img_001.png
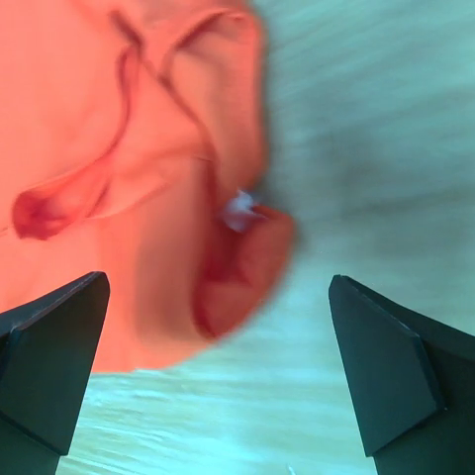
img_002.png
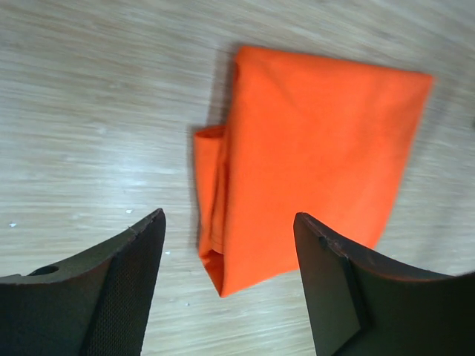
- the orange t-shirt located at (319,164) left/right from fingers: 7.8 cm right
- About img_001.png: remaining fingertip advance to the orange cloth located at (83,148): 12.2 cm
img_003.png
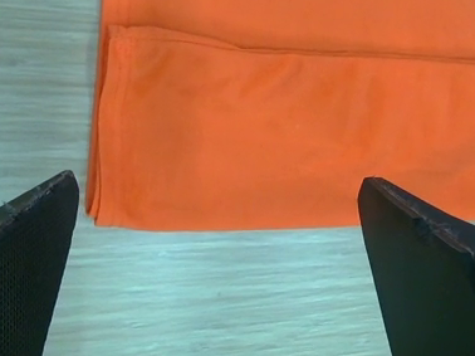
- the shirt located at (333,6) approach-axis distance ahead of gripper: 21.0 cm
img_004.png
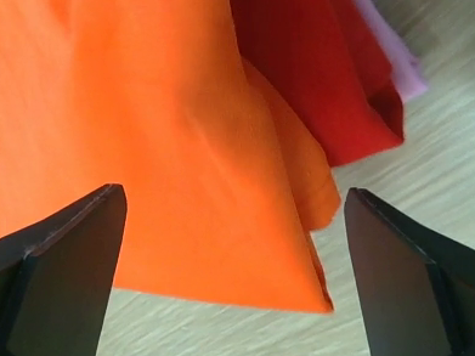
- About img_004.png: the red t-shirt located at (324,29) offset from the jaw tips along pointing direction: 6.8 cm
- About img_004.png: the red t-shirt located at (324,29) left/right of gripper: Right
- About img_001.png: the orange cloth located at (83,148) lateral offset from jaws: 8.8 cm left
